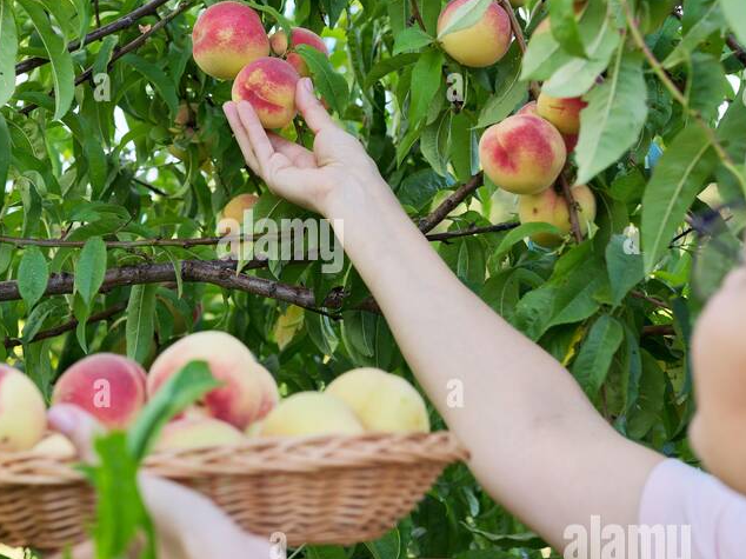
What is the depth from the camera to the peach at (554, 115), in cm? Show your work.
Edge pixels: (524, 105), (575, 149)
Actual size across the view ≈ 7.6 cm
Size in pixels = √((575 - 524)² + (149 - 105)²) = 67 px
Focal length ≈ 1320 px
Depth = focal length · actual size / size in pixels = 1320 · 7.6 / 67 = 149.7 cm
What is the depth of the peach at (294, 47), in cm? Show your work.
Edge pixels: (270, 40), (309, 72)
Actual size across the view ≈ 6.8 cm
Size in pixels = √((309 - 270)² + (72 - 40)²) = 50 px
Depth = focal length · actual size / size in pixels = 1320 · 6.8 / 50 = 179.5 cm
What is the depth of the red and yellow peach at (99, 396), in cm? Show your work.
Edge pixels: (66, 370), (144, 405)
Actual size across the view ≈ 6.3 cm
Size in pixels = √((144 - 66)² + (405 - 370)²) = 85 px
Depth = focal length · actual size / size in pixels = 1320 · 6.3 / 85 = 97.8 cm
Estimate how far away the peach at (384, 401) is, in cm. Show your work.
Edge pixels: (353, 369), (420, 433)
Actual size across the view ≈ 6.9 cm
Size in pixels = √((420 - 353)² + (433 - 369)²) = 93 px
Depth = focal length · actual size / size in pixels = 1320 · 6.9 / 93 = 97.9 cm
